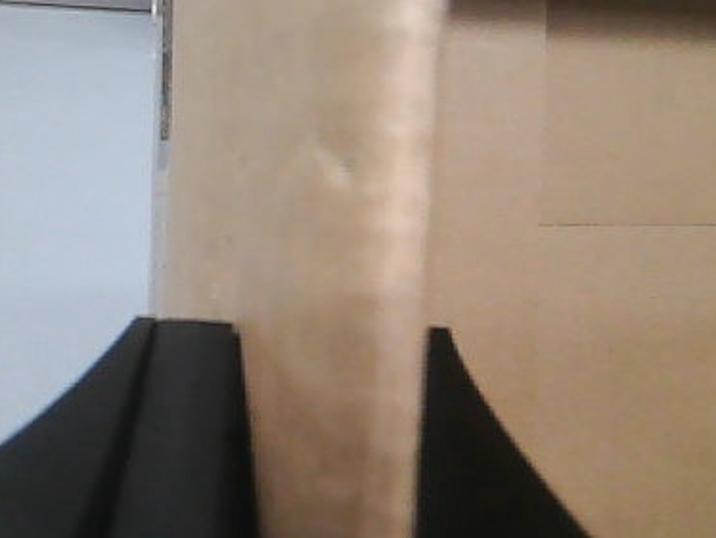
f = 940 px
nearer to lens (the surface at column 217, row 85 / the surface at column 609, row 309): The surface at column 217, row 85.
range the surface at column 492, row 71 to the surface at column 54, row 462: 27.3cm.
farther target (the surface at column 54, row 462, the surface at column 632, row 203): The surface at column 632, row 203.
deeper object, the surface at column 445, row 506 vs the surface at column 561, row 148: The surface at column 561, row 148.
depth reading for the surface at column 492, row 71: 33.0cm.
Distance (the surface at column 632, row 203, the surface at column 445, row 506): 30.3cm.
